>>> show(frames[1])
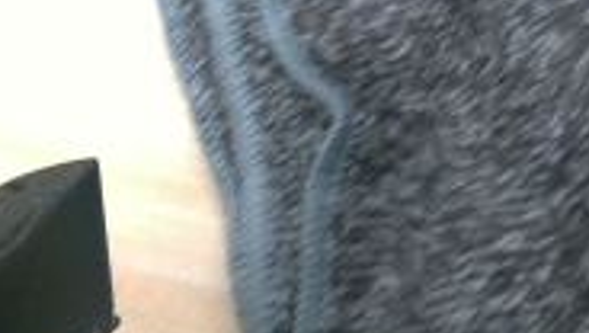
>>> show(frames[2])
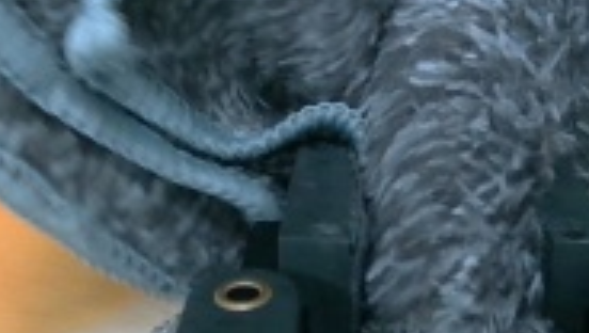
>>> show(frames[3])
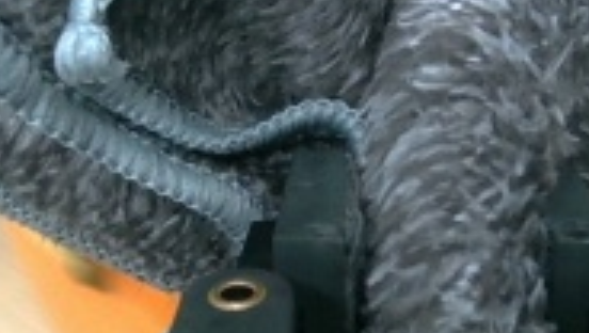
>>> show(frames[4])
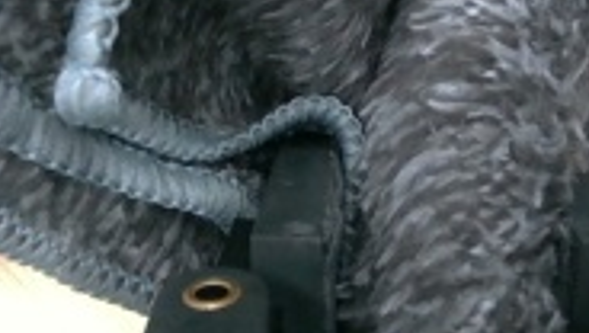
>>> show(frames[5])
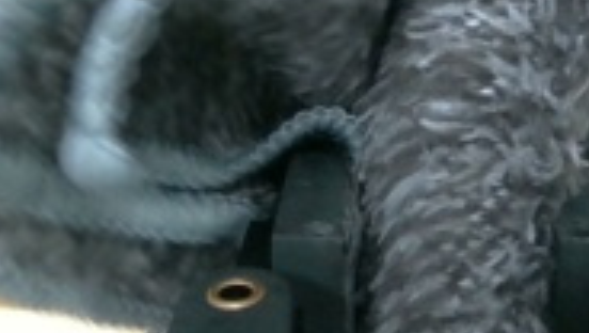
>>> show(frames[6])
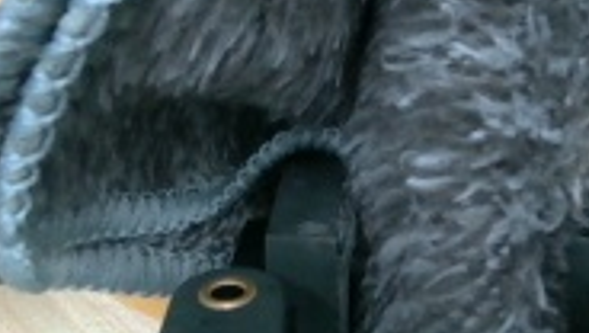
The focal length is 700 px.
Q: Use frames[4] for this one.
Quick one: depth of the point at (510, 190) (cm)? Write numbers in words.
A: Eight centimetres
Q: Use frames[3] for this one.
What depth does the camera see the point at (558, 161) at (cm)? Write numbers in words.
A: Eight centimetres
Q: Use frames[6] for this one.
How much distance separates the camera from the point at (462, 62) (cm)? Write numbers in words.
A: Seven centimetres
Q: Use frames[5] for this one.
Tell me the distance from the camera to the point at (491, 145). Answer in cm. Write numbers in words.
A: Eight centimetres
